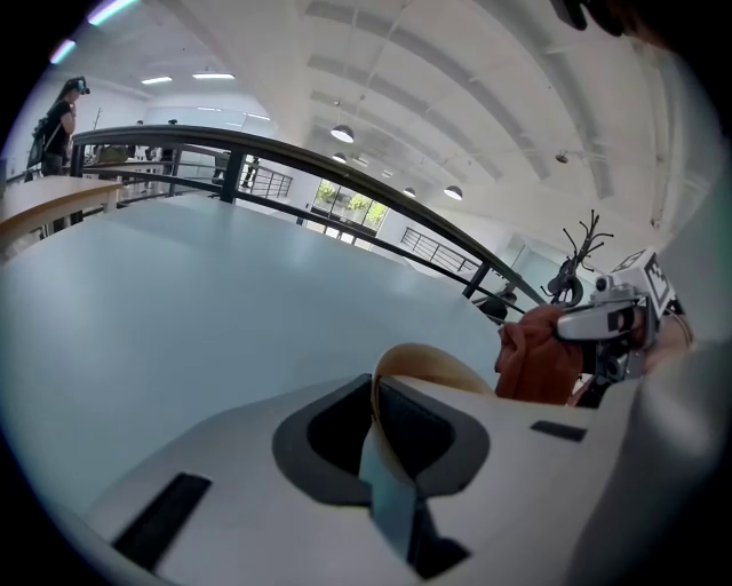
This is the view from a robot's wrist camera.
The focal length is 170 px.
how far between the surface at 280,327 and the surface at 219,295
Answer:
roughly 91 millimetres
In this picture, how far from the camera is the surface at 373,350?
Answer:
roughly 221 millimetres
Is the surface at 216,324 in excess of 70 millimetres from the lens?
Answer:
yes
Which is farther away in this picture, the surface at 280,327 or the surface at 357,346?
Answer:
the surface at 357,346
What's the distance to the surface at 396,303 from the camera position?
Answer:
roughly 375 millimetres
